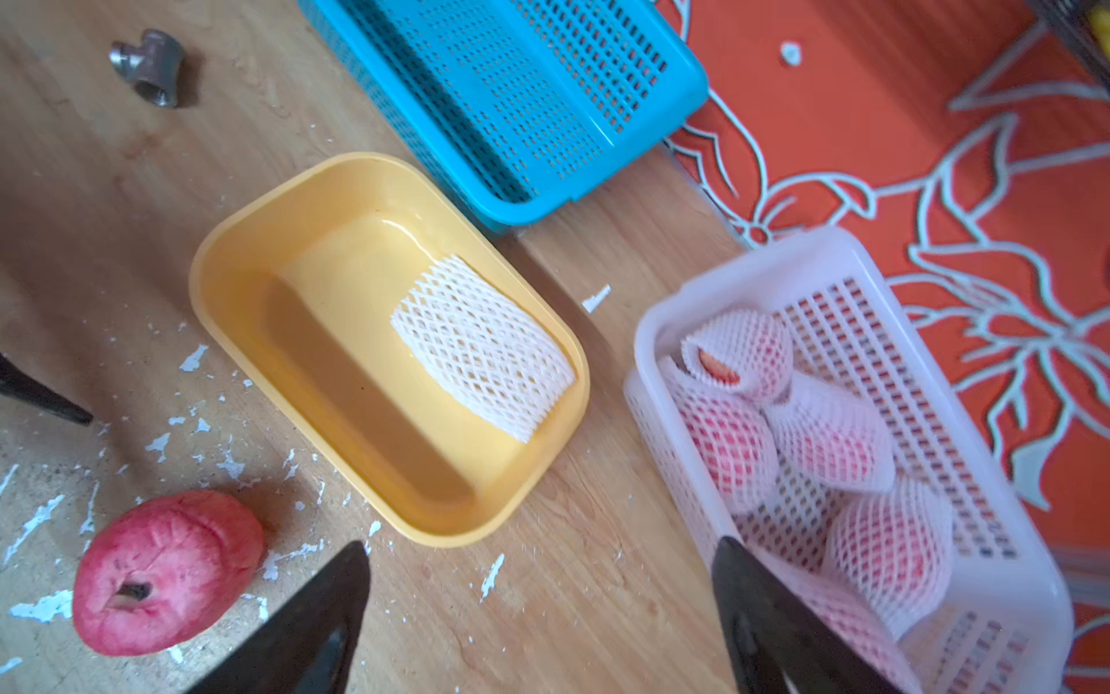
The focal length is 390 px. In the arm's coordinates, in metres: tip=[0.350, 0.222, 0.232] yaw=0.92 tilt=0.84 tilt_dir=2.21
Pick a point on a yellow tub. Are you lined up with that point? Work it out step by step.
Yellow tub: at (204, 288)
Where the gripper would land if lowered vertically: (458, 508)
Error right in the picture ≈ -0.163 m
Error up in the picture ≈ 0.117 m
Picture right, in the arm's axes = (cos(yaw), sin(yaw)) = (cos(0.92), sin(0.92)) = (0.606, 0.796)
Picture up, in the arm's axes = (-sin(yaw), cos(yaw)) = (-0.796, 0.606)
Move = error right · picture right + error up · picture up = -0.163 · (0.606, 0.796) + 0.117 · (-0.796, 0.606) = (-0.192, -0.059) m
Goal = tip + move = (0.350, 0.222) + (-0.192, -0.059) = (0.158, 0.163) m
Distance to move = √((-0.192)² + (-0.059)²) = 0.201 m
Lined up (within 0.02 m)? 0.201 ≥ 0.02, so no
